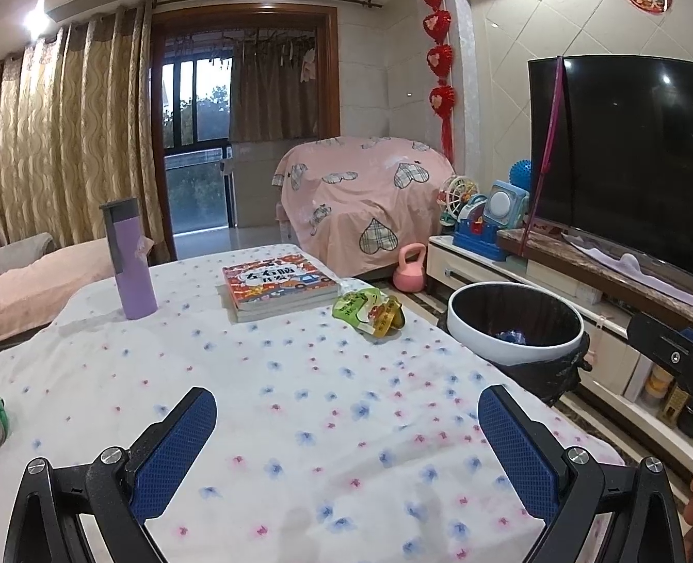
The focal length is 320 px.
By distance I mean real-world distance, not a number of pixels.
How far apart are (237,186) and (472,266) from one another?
3.05 m

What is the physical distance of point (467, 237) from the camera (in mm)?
1399

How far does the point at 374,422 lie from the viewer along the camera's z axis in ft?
0.88

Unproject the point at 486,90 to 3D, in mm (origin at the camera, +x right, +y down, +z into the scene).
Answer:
(796, -1098, 1453)

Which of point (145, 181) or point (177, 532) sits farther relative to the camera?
point (145, 181)

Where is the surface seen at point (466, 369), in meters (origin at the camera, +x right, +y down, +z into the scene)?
(0.135, 0.097, 0.331)

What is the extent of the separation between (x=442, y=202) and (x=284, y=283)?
4.277 feet

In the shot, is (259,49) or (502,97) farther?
(259,49)

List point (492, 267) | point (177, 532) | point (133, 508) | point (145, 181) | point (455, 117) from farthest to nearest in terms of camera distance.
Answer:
point (145, 181)
point (455, 117)
point (492, 267)
point (177, 532)
point (133, 508)

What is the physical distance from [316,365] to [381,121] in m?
2.59

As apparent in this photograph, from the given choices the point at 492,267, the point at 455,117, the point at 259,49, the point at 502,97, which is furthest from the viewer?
the point at 259,49

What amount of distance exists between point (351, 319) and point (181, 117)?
3878mm

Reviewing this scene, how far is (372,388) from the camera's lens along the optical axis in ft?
1.03

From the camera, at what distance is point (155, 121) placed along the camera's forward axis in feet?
6.18

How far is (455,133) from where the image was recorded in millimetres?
1647

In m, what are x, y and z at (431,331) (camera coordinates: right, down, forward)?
(0.112, 0.065, 0.408)

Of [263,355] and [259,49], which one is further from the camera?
[259,49]

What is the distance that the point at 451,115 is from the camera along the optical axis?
1.63m

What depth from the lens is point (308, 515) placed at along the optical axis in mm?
178

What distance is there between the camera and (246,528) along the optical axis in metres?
0.16

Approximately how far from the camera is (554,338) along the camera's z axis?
0.41m

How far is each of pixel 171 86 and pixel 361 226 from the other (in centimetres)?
327.3

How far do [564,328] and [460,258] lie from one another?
1.05m
